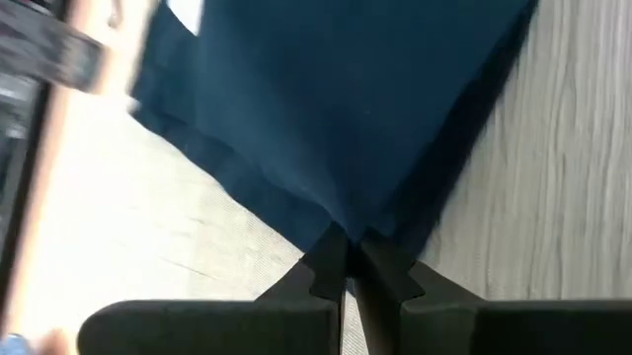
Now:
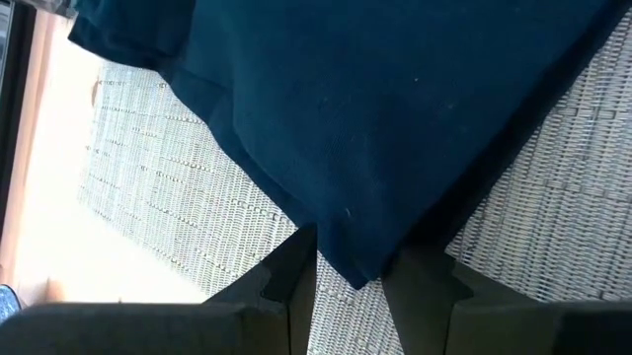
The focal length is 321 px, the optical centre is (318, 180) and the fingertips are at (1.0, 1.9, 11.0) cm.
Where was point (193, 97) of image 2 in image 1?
[202, 155]
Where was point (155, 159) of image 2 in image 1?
[169, 217]
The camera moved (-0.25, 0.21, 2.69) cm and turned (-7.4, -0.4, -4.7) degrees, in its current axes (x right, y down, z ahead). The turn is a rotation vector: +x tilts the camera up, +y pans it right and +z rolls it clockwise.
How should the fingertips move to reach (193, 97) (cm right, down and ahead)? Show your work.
Same point in image 1: (202, 155)
Lens distortion: small, but the shift is too small to rely on once the turn is undone
Depth ≈ 17.1 cm
Right of the camera = (x - centre x) * depth / focal length = (193 - 318) * 17.1 / 321 = -6.7 cm
Down from the camera = (y - centre y) * depth / focal length = (97 - 180) * 17.1 / 321 = -4.4 cm
Offset = (right, down, depth) - fingertips = (-6.7, -4.4, 17.1) - (1.0, 1.9, 11.0) = (-7.7, -6.3, 6.1) cm
Between the fingers? no
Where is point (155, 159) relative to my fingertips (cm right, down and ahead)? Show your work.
Same point in image 1: (169, 217)
Lens distortion: small
Without the rotation = (169, 217) rotated by (7.4, 0.4, 4.7) degrees = (171, 163)
Disparity in x = 171 - 155 = 16 px
Pixels from centre = 171 - 318 = -147 px
Depth = (focal length * move right - pixels from centre * move ahead) / disparity = (321 * (-0.25) - (-147) * 2.69) / 16 = (-80.25 - (-395.43)) / 16 = 315.18 / 16 = 19.7 cm
Right of the camera = (x - centre x) * depth / focal length = (155 - 318) * 19.7 / 321 = -10.0 cm
Down from the camera = (y - centre y) * depth / focal length = (159 - 180) * 19.7 / 321 = -1.3 cm
Offset = (right, down, depth) - fingertips = (-10.0, -1.3, 19.7) - (1.0, 1.9, 11.0) = (-11.0, -3.2, 8.7) cm
Between the fingers? no
